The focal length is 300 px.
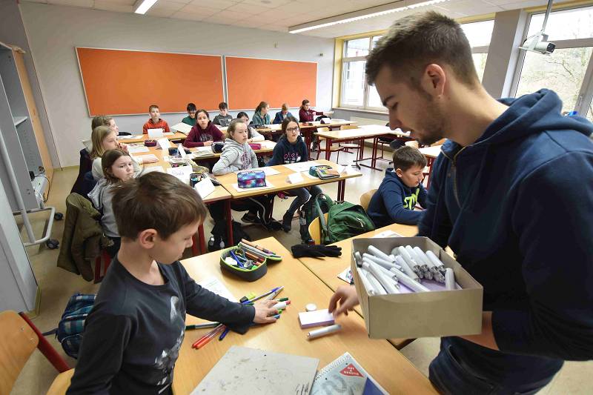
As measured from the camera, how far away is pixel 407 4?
16.0 ft

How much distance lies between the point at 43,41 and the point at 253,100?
4.32 metres

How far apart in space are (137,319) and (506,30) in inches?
274

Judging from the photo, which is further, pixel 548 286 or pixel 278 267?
pixel 278 267

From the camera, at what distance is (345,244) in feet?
5.45

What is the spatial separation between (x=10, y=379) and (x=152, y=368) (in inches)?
22.5

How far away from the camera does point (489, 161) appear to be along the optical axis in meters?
0.69

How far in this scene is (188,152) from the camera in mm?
4090

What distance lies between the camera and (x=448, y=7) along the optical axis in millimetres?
5125

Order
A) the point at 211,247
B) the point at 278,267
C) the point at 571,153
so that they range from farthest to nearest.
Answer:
the point at 211,247 > the point at 278,267 > the point at 571,153

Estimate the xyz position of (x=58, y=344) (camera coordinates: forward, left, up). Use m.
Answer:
(1.95, 1.57, -0.97)

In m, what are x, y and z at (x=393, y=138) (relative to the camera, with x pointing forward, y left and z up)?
(6.75, -2.22, 1.35)

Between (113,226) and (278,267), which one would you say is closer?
(278,267)

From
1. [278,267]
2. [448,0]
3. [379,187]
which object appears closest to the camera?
[278,267]

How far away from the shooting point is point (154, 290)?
0.88 m

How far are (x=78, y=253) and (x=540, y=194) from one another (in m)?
2.65

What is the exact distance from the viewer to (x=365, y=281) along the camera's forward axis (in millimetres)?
738

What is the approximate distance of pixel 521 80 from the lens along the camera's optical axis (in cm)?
552

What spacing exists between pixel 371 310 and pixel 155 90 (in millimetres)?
7316

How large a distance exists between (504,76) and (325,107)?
5184mm

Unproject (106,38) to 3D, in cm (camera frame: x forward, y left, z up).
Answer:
(589, 378, 317)

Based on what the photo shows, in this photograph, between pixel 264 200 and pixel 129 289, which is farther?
pixel 264 200

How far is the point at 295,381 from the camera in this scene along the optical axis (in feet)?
2.79
